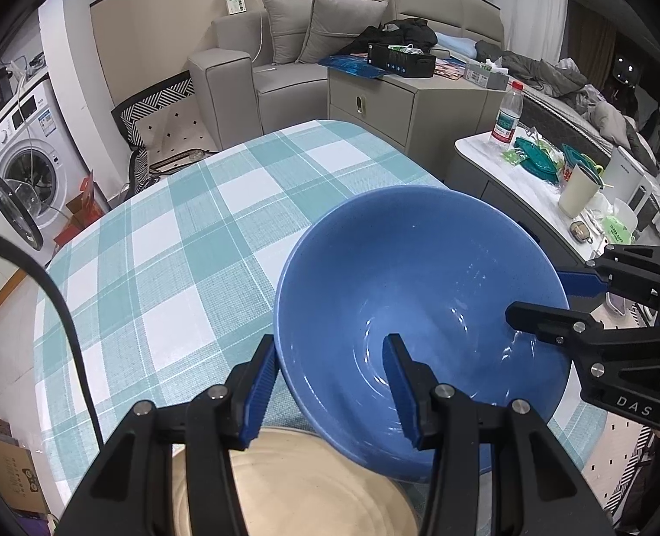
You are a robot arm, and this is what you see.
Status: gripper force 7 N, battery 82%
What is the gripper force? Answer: 7 N
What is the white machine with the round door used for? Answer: Washing clothes
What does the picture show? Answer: Black robot grippers hold a blue bowl above a checked table, with a beige round dish below and a cluttered living space behind.
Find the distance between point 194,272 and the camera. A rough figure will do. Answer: 27 cm
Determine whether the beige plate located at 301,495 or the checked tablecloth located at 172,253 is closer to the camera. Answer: the beige plate
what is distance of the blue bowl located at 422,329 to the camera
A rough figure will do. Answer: 19 cm
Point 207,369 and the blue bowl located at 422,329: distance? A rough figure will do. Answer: 19 cm
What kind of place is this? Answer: A cluttered indoor living space
